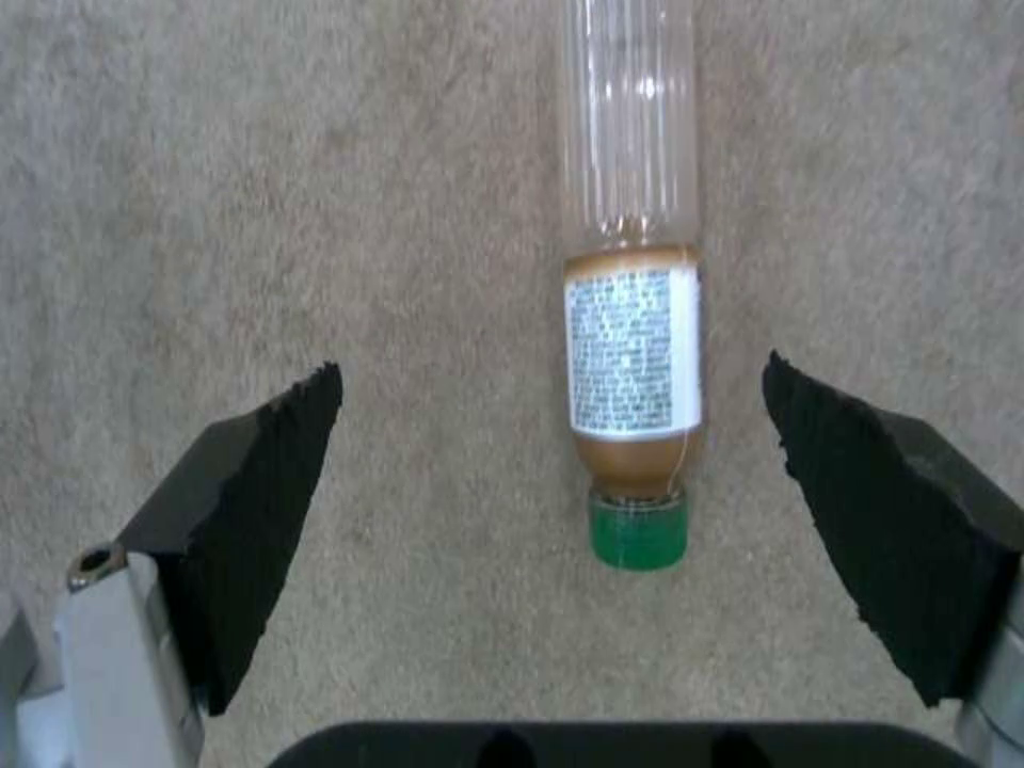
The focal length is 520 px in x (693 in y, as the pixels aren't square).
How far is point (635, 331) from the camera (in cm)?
18.7
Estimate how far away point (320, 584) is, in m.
0.294
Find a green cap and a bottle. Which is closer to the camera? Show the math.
Green cap: pixel (635, 534), depth ≈ 20.3 cm
Bottle: pixel (627, 99), depth ≈ 22.6 cm
Comparison: 20.3 < 22.6
Closer: green cap
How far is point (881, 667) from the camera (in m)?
0.225
